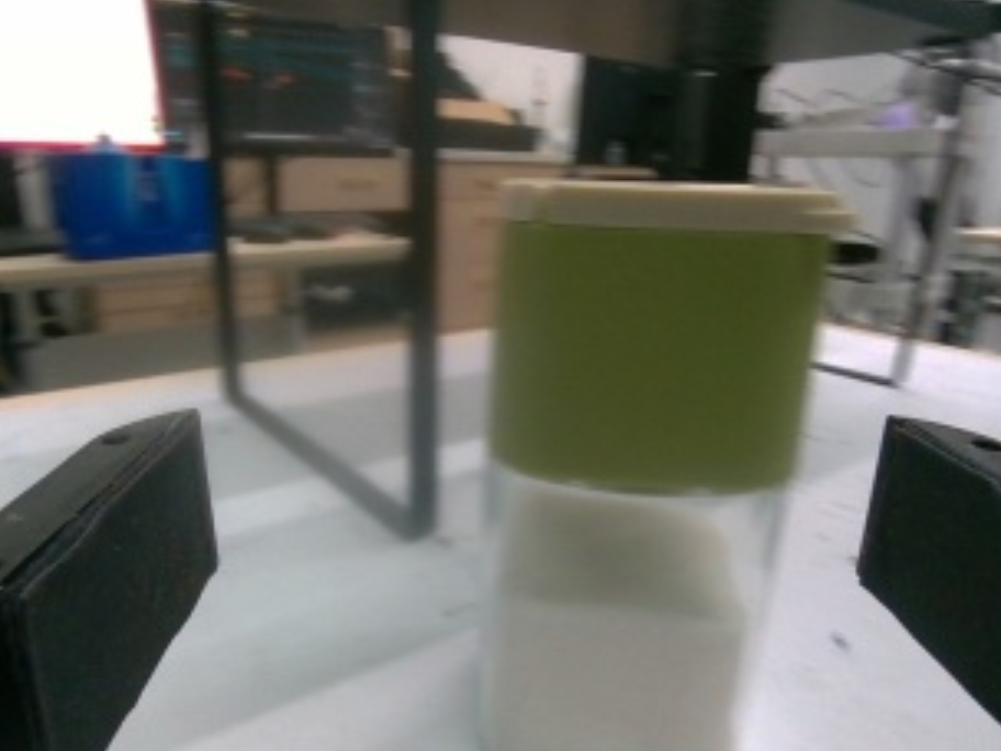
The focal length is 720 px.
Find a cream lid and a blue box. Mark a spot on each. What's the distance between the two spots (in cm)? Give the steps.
Cream lid: at (594, 202), depth ≈ 11.7 cm
Blue box: at (133, 209), depth ≈ 115.8 cm
Gap in the image plane ≈ 61.8 cm
Depth gap = 115.8 - 11.7 = 104.1 cm
Total distance = √(gap in the image plane² + depth gap²) = √(61.8² + 104.1²) = 121.1 cm
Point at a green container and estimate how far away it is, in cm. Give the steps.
Position in the image: (663, 275)
Opposite edges: (497, 327), (812, 345)
Span in the image = √((812 - 497)² + (345 - 327)²) = 316 px
True span ≈ 5.5 cm
Distance from the camera = focal length × true span / span in the image = 720 × 5.5 / 316 = 12.5 cm
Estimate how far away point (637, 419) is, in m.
0.128
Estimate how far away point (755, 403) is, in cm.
12.5
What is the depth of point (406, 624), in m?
0.211
